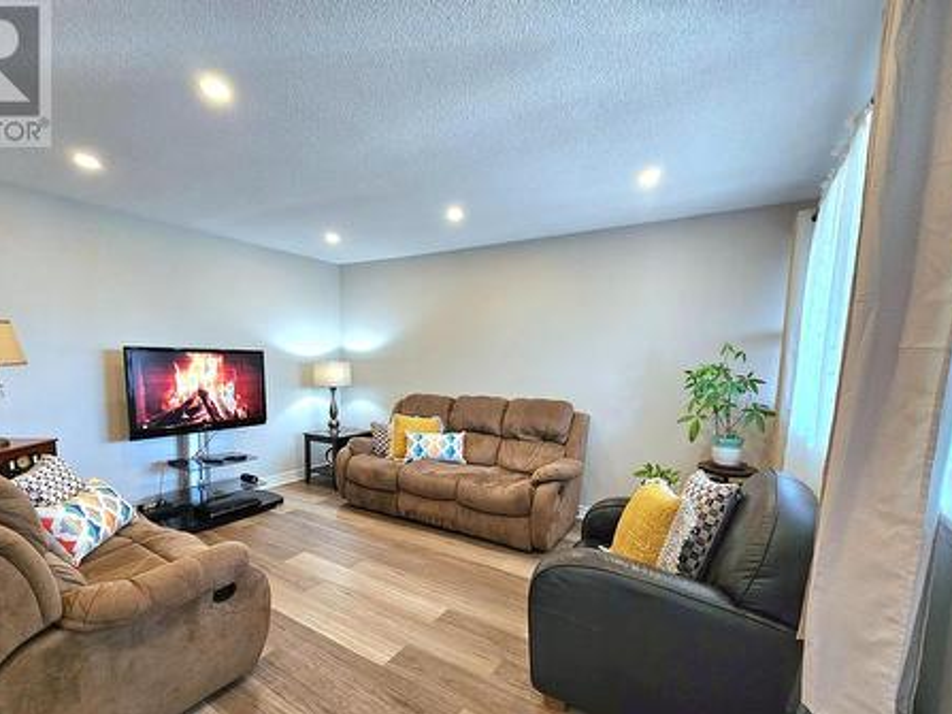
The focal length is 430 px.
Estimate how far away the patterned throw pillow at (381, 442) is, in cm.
401.6
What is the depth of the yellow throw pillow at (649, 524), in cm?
168.1
